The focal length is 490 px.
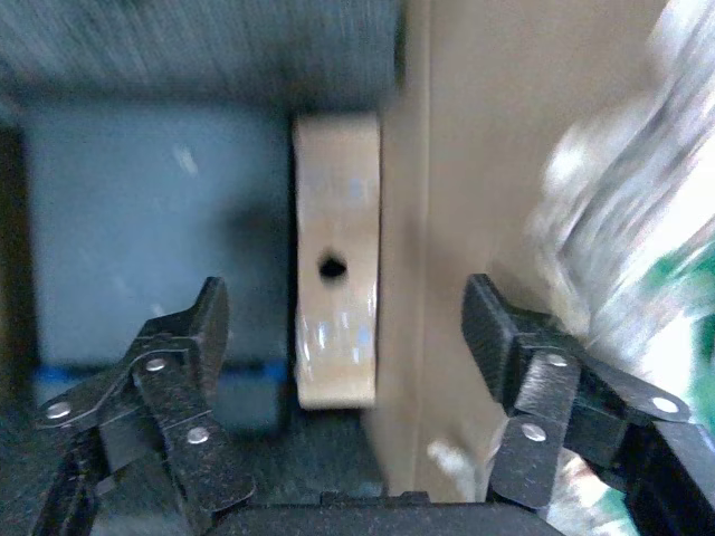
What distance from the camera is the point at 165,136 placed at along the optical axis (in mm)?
292

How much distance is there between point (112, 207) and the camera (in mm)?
294

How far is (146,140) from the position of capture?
0.952 feet

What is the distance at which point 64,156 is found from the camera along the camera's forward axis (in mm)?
284

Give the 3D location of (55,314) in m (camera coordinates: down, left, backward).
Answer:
(0.030, 0.196, -0.298)

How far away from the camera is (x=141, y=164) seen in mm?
292

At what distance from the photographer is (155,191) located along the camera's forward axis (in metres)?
0.30

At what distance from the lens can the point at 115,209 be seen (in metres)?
0.29

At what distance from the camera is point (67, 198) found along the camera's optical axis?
28.8cm

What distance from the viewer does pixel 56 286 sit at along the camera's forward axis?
0.970 feet
